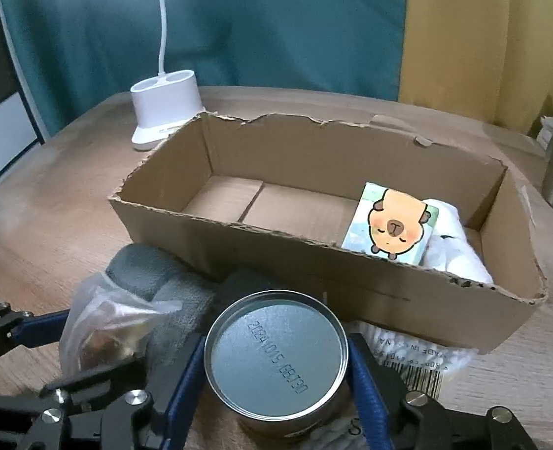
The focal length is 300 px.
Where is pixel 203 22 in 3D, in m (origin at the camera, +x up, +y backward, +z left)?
(0.356, -0.432, 0.123)

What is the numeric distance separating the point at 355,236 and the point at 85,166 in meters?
0.376

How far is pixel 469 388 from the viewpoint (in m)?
0.131

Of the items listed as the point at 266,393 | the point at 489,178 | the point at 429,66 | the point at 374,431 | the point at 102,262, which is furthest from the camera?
the point at 429,66

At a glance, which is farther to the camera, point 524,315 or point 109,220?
point 109,220

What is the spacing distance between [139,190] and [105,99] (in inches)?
22.32

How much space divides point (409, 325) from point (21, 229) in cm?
41.4

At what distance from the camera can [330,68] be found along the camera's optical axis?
17.37 inches

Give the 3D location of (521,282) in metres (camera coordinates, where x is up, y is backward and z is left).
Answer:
(-0.027, -0.125, -0.136)

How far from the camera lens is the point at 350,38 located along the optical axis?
391 millimetres

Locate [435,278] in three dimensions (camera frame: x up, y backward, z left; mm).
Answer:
(-21, -116, -68)

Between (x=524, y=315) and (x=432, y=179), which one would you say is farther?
(x=432, y=179)

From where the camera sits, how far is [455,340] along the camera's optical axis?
14.5cm

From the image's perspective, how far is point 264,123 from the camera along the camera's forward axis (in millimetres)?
238

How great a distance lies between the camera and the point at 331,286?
0.489ft

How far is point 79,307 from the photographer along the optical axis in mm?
131

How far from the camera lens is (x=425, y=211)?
15.5cm

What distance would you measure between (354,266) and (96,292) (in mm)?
130

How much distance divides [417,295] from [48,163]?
545 mm

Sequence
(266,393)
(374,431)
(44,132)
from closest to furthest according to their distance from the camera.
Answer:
(374,431), (266,393), (44,132)

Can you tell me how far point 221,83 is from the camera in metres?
0.527

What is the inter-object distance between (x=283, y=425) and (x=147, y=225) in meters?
0.140

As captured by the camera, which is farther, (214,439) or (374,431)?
(214,439)
